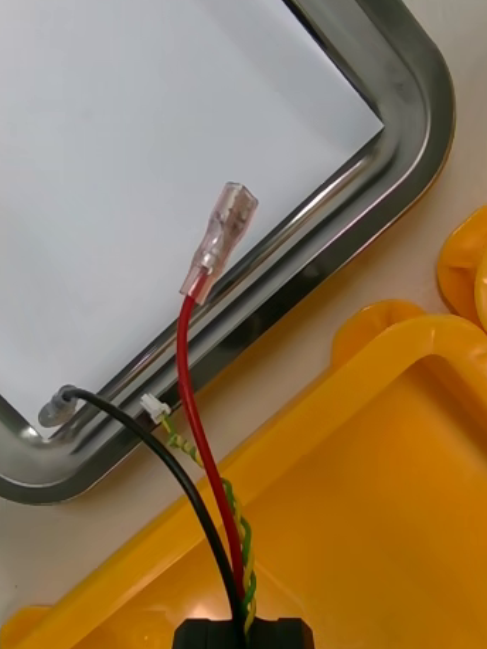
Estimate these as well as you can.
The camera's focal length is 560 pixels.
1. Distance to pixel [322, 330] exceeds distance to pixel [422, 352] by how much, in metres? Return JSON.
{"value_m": 0.070}
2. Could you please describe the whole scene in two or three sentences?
A red wire, a black wire and a twisted green and yellow pair extend up from a black gripper at the bottom edge, with connectors on their ends. Behind them is a shiny metal tray with a white sheet-like surface inside it. A yellow-orange plastic bin fills the lower right, with part of another yellow-orange item at the right edge, all on a pale surface.
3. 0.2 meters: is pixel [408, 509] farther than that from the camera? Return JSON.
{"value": true}
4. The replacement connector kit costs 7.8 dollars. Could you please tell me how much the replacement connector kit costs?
7.8 dollars
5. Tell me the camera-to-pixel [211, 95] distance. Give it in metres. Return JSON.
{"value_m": 0.237}
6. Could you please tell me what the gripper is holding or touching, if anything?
A bundle of coloured wires
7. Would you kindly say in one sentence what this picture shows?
The picture shows several coloured wires with connectors in front of a metal tray with a white interior and a yellow-orange plastic bin.
